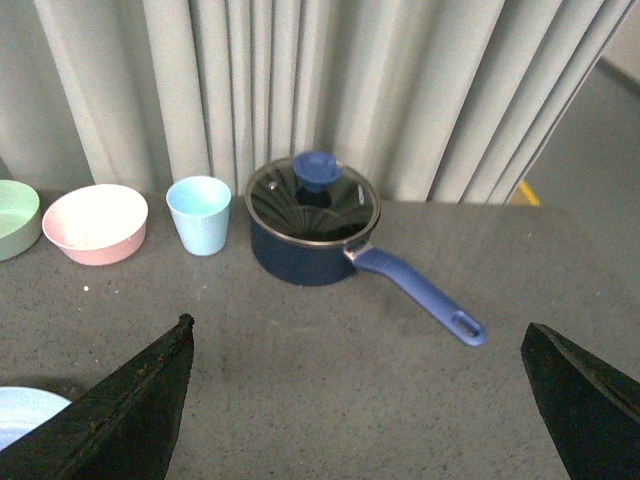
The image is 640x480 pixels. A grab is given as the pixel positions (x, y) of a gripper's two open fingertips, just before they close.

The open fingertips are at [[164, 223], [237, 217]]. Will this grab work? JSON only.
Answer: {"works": true}

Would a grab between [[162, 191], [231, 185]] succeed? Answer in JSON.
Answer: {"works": false, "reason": "slips"}

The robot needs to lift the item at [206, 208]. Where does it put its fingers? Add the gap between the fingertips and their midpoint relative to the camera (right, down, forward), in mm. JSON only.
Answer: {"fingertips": [[163, 217], [237, 210]], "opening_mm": 90, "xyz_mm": [-149, -39, 501]}

